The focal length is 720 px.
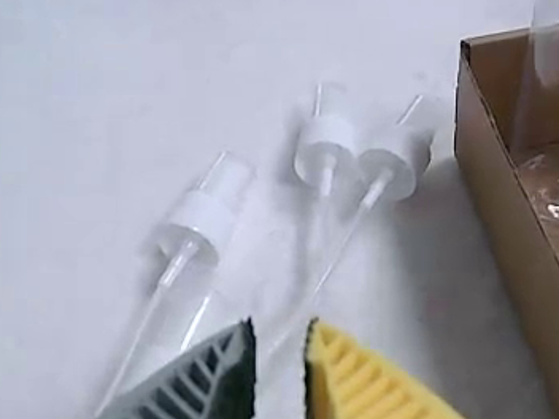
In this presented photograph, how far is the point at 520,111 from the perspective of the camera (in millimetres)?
237

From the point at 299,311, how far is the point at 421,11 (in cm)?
18.6

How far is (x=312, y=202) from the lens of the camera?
0.27 meters

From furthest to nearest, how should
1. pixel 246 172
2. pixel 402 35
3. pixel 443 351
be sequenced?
pixel 402 35 > pixel 246 172 > pixel 443 351

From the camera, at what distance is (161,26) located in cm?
36.7

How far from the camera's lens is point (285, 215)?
0.872 ft

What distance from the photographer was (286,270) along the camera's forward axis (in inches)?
9.74

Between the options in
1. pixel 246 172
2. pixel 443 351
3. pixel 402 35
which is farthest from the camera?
pixel 402 35

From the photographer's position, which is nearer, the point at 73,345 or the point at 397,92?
the point at 73,345

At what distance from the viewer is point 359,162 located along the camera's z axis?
26.0 cm

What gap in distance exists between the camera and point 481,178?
23.9 centimetres

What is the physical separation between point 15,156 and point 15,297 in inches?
3.05

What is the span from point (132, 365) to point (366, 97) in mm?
153

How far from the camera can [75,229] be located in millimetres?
274

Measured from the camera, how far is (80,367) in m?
0.23

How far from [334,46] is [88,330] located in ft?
0.58

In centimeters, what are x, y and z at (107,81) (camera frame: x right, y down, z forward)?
(-8.0, -6.0, 33.8)

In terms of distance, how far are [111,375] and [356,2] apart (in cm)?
22.6

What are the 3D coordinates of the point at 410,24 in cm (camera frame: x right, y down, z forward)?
(6.3, -9.0, 34.3)

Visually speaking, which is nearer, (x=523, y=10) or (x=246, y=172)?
(x=246, y=172)

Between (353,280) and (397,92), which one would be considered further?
(397,92)

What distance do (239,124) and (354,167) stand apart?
0.221 ft

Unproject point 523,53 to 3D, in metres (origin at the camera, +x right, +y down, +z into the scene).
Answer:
(0.085, -0.054, 0.245)
